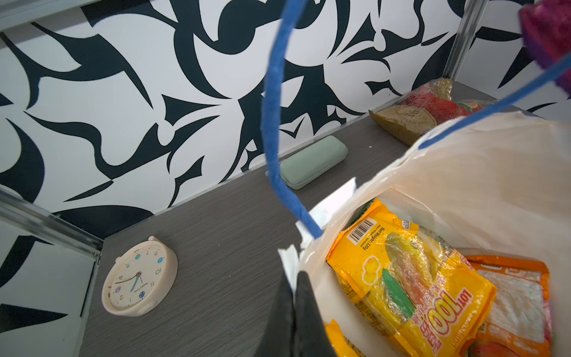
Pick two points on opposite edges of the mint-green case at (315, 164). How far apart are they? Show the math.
Actual size ~ 7.7 cm
Edge pixels: (305, 148), (321, 174)
Apparent size = sqrt((321 - 305)**2 + (174 - 148)**2) = 31 px
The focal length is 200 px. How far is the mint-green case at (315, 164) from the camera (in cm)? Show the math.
Depth = focal length * actual size / apparent size = 200 * 7.7 / 31 = 49.7 cm
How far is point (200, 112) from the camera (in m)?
0.453
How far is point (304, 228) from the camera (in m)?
0.095
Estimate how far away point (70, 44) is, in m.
0.309
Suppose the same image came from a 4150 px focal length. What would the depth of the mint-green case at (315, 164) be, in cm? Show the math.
Depth = focal length * actual size / apparent size = 4150 * 7.7 / 31 = 1030.8 cm
